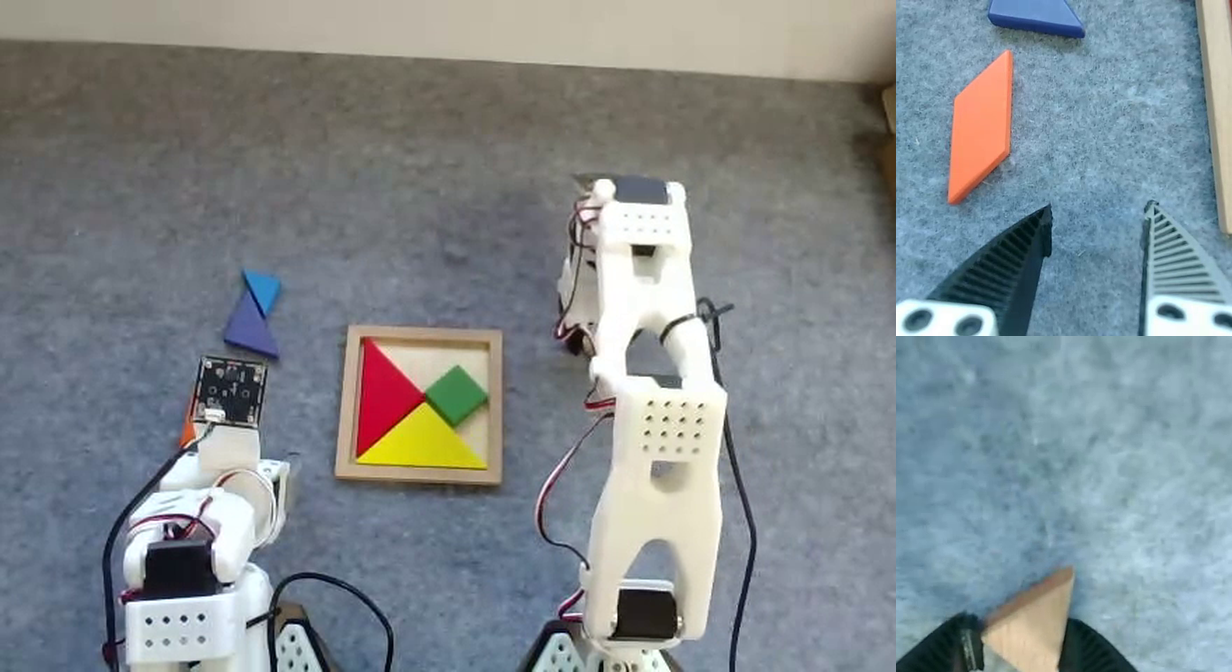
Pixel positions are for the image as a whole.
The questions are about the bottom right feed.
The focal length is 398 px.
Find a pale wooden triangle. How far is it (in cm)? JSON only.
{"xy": [1031, 628], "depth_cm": 10.5}
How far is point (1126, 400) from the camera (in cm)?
7.7
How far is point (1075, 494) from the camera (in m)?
0.089
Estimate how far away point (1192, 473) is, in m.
0.084
